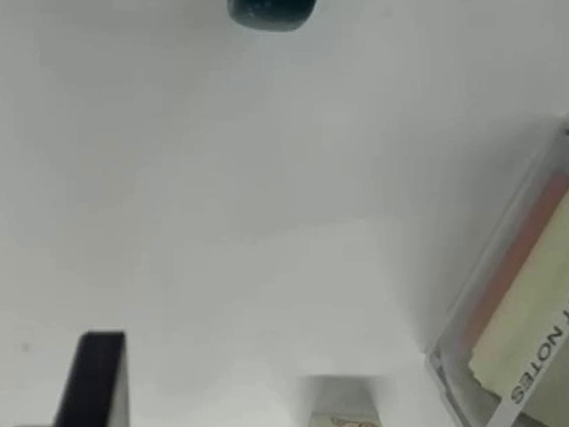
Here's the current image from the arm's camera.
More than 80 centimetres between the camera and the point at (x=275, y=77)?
no
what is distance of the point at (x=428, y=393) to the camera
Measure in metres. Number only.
0.422
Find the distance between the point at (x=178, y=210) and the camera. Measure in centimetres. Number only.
39.0
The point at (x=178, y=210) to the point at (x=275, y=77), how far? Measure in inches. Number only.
2.6
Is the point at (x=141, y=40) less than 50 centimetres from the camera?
yes
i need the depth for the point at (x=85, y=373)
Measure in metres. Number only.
0.139
